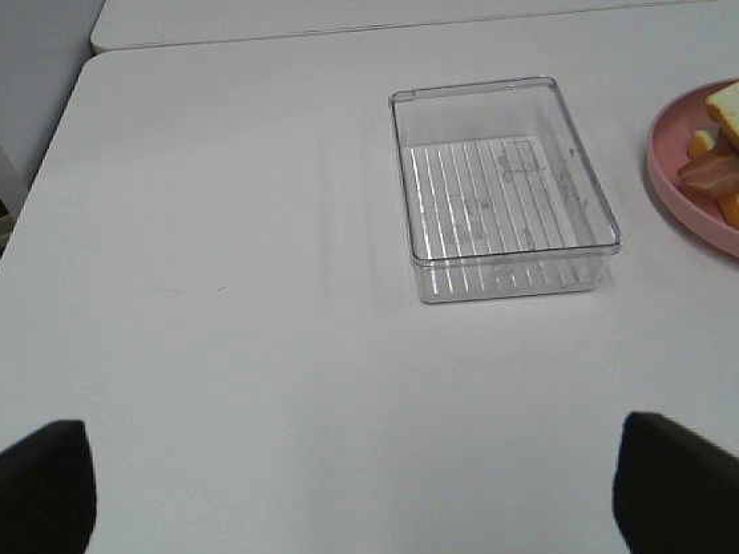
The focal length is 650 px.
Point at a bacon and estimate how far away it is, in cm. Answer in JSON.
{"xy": [718, 173], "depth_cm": 46.7}
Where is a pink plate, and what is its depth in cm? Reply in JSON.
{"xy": [682, 116], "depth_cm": 54.1}
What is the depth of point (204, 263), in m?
0.494
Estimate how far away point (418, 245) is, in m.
0.488
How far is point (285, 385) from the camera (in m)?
0.420
